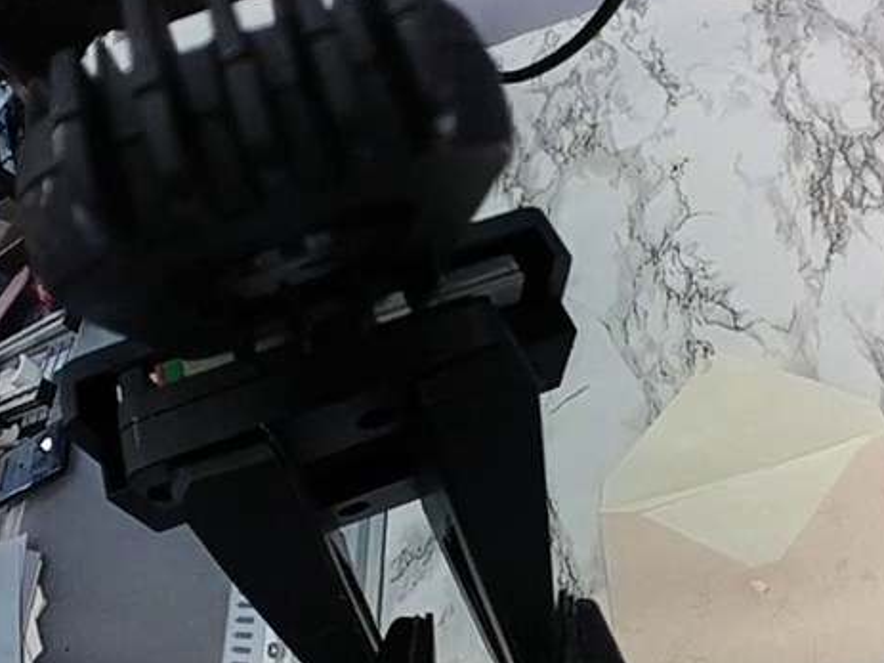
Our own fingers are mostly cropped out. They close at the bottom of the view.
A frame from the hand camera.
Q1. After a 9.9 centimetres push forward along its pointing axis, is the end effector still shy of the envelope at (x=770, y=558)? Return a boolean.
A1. True

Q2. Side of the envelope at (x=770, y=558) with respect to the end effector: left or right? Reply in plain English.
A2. I'm going with right.

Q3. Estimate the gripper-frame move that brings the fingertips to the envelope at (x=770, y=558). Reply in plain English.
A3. Shift 14.6 centimetres right, 14.3 centimetres down and 13.8 centimetres forward.

